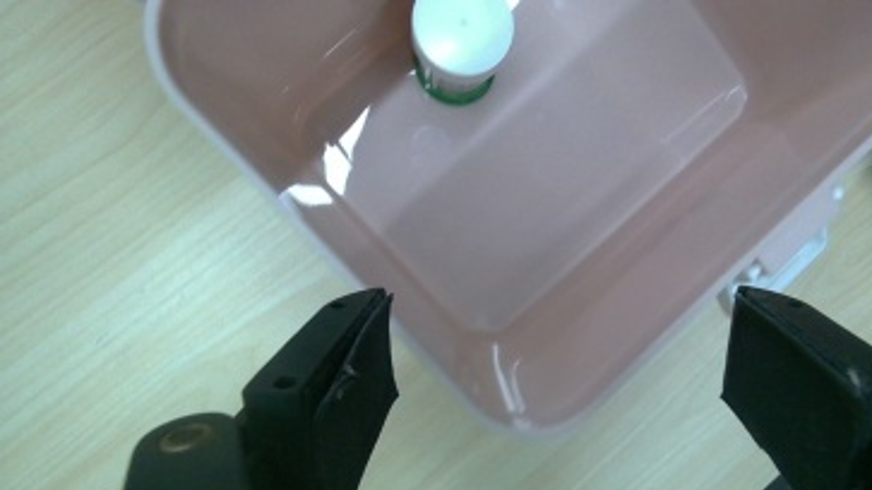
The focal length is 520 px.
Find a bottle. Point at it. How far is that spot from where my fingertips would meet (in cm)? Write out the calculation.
Where the fingertips would meet: at (554, 323), depth ≈ 11.4 cm
Bottle: at (462, 42), depth ≈ 20.1 cm
Ahead = object depth - fingertip depth = 20.1 - 11.4 = 8.7 cm
Right of the fingertips ≈ -2.8 cm
Down from the fingertips ≈ -10.3 cm
Distance = √(ahead² + right² + down²) = √(8.7² + (-2.8)² + (-10.3)²) = 13.8 cm
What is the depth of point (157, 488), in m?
0.06
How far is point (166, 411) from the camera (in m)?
0.25
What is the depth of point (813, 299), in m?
0.31
